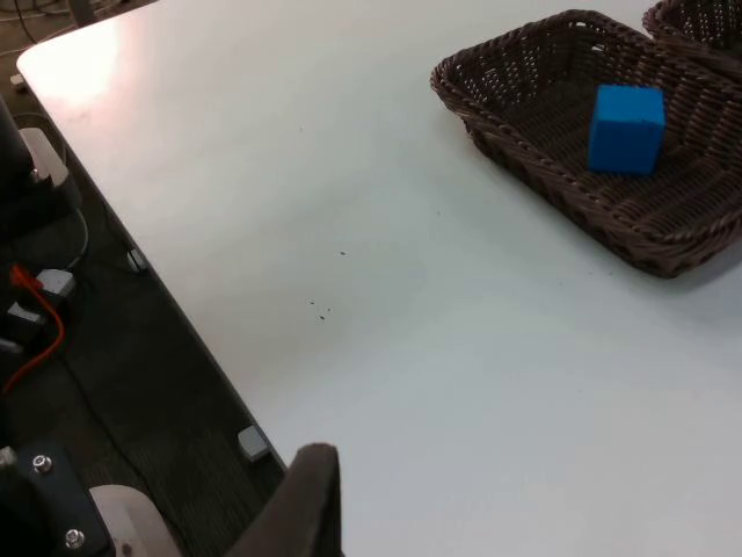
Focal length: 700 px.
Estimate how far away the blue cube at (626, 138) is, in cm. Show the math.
True size ≈ 7.0 cm
Opposite edges: (624, 174), (630, 87)
Apparent size = √((630 − 624)² + (174 − 87)²) = 87 px
Depth = focal length × true size / apparent size = 700 × 7.0 / 87 = 56.3 cm
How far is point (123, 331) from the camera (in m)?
1.514
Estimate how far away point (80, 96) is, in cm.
76.3
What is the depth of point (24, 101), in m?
2.074
